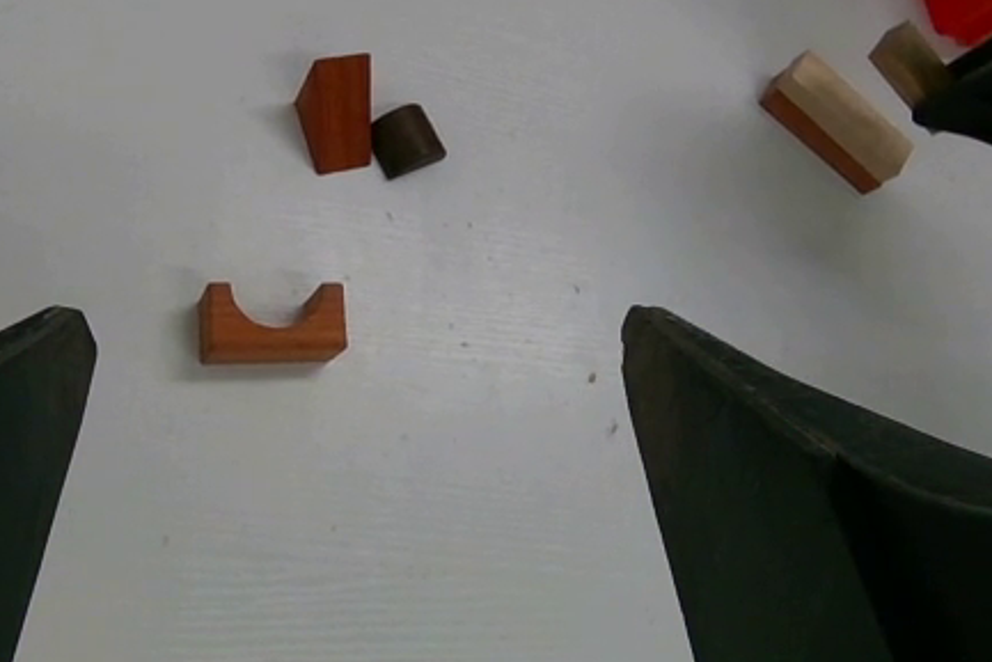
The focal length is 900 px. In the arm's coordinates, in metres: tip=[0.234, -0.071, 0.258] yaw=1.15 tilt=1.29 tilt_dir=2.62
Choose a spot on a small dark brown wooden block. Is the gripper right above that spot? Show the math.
Small dark brown wooden block: at (408, 145)
Where the gripper would land: (192, 483)
Error right in the image ~ 0.091 m
Error up in the image ~ 0.161 m
Image right, in the arm's axes = (cos(yaw), sin(yaw)) = (cos(1.15), sin(1.15)) = (0.408, 0.913)
Image up, in the arm's axes = (-sin(yaw), cos(yaw)) = (-0.913, 0.408)
Move = error right * image right + error up * image up = 0.091 * (0.408, 0.913) + 0.161 * (-0.913, 0.408) = (-0.110, 0.149) m
Target = tip + move = (0.234, -0.071) + (-0.110, 0.149) = (0.124, 0.078) m
Length of the move = sqrt((-0.110)**2 + 0.149**2) = 0.185 m
Lined up (within 0.02 m)? 0.185 >= 0.02, so no
